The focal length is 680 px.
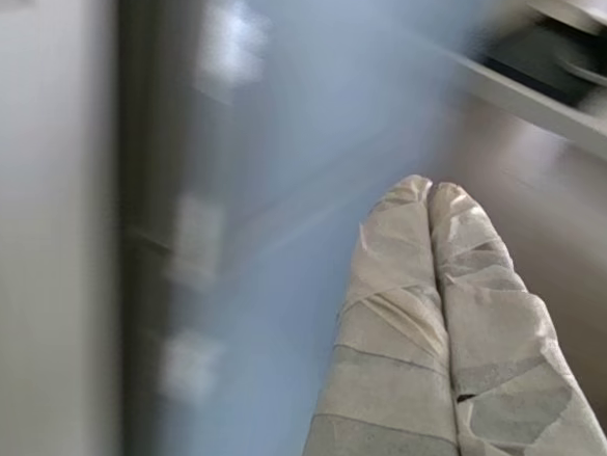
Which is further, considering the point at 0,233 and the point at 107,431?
the point at 107,431

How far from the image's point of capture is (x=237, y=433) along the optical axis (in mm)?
855

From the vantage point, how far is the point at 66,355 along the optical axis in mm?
658

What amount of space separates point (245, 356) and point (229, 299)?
0.376ft

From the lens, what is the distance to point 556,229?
228.0 centimetres

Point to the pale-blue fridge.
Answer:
(337,16)

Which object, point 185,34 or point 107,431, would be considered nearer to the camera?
point 185,34

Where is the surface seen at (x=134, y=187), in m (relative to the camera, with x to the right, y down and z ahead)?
(-0.144, -0.035, 0.597)

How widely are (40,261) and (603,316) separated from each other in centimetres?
180.1

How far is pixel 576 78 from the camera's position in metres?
1.141

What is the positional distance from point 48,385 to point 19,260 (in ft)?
0.526

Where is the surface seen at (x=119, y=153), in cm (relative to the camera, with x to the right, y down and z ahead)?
(-15.3, -6.3, 58.5)

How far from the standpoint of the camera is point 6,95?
47.5 centimetres

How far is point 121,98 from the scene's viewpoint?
55.2 cm

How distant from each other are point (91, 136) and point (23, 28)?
0.108 metres

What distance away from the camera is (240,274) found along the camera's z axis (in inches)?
26.60

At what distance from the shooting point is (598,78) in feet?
3.790
